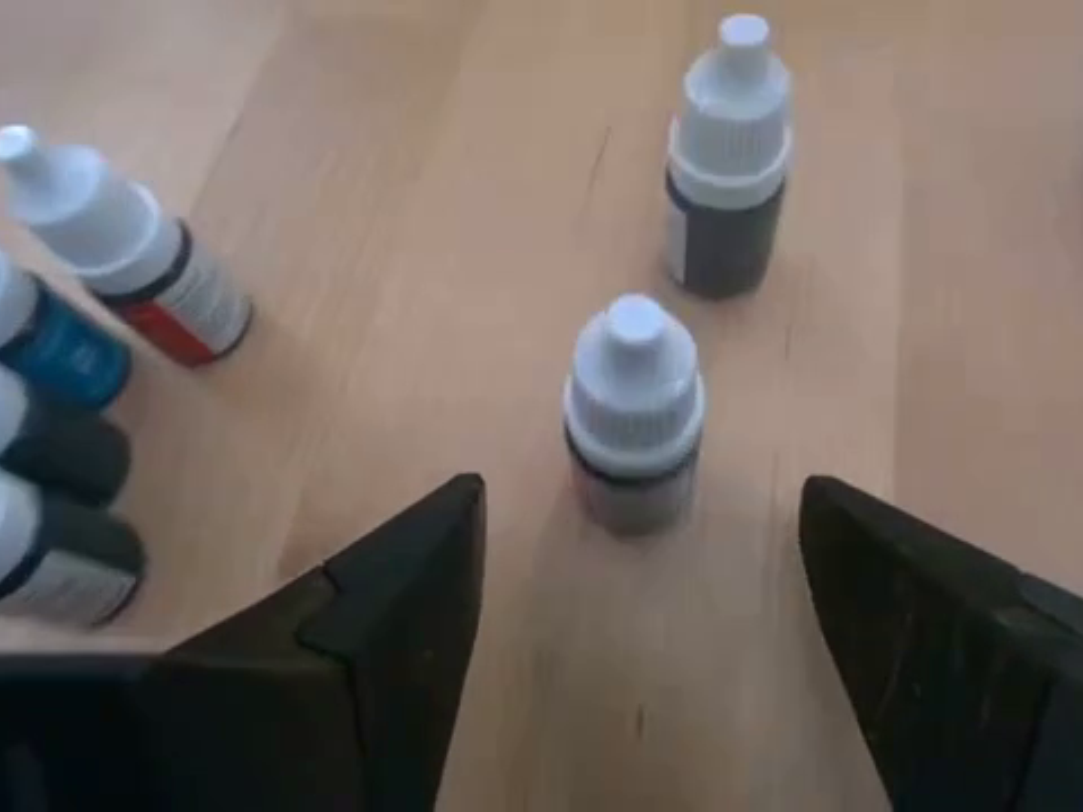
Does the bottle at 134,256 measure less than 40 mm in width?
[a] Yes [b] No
a

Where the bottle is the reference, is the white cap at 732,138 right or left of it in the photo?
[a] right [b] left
a

